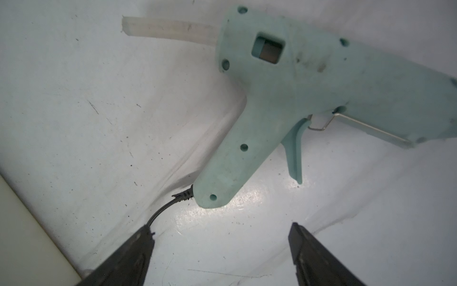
With respect to the gripper, is the blue trigger located on the left or on the right?

Right.

how much do i slide the jaws over and up or down so they're lined up on the mint-green hot melt glue gun

44mm right, then 81mm up.

What's the z-distance of the blue trigger from the camera?

115mm.

